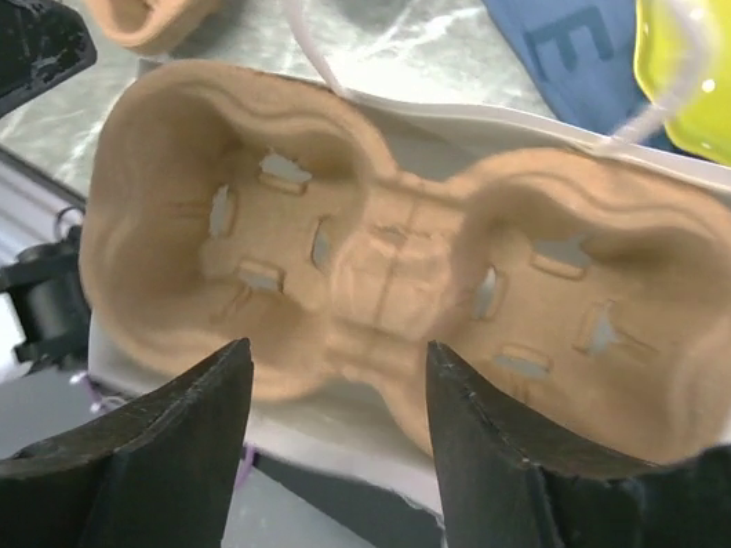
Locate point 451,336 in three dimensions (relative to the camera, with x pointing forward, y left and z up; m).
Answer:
(0.194, -0.031, -0.022)

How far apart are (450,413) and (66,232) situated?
51.3 centimetres

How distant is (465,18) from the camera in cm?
40.8

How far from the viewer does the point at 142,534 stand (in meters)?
0.074

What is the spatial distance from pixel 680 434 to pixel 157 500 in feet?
0.498

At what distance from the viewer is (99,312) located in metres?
0.188

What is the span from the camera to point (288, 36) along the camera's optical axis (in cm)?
44.7

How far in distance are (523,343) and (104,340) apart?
0.509ft

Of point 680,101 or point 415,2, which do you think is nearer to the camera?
point 680,101

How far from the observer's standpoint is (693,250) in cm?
16.2

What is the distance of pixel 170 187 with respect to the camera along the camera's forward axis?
19.5 centimetres

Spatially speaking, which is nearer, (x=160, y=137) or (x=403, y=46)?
(x=160, y=137)

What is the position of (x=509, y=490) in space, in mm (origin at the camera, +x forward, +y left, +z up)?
(65, -18, -26)

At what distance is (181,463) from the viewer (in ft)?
0.298

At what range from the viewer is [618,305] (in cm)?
19.7

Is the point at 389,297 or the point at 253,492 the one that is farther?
the point at 253,492

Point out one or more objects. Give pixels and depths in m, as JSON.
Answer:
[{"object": "two-cup carrier", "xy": [414, 251], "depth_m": 0.170}]

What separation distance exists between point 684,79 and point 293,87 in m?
0.311
